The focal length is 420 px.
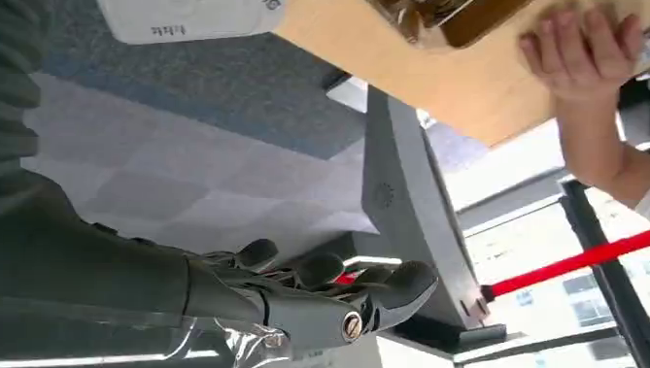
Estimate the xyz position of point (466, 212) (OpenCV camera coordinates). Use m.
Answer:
(1.238, 0.245, 3.688)

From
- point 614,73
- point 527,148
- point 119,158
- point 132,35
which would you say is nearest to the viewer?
point 132,35

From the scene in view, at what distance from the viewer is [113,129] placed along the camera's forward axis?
5.480 ft

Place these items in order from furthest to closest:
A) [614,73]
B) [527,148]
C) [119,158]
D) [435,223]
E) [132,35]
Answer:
[527,148] > [119,158] > [435,223] > [614,73] > [132,35]

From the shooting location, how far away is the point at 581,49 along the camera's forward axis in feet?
1.364

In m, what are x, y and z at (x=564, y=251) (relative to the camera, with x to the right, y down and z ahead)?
(2.020, 0.572, 3.551)

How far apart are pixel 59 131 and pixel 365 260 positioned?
8.204ft

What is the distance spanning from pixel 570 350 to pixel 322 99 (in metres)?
2.967

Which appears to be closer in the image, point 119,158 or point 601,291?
point 119,158

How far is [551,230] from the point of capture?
11.912 ft

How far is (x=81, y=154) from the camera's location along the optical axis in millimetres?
1777

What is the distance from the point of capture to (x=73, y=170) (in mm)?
1874

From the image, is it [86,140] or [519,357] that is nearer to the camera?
[86,140]

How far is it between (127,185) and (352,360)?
7.206 ft

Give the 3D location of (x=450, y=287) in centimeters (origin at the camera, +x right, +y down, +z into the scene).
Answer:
(37.1, 30.7, 125.5)

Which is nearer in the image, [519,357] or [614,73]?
[614,73]

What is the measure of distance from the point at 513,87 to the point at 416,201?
0.880m

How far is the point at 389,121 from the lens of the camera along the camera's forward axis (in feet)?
4.902

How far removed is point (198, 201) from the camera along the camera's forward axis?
2.418 meters

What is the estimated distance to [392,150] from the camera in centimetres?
146.0

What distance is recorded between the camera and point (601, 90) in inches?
18.07

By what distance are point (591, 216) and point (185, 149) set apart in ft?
10.000

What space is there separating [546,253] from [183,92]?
335.8 centimetres
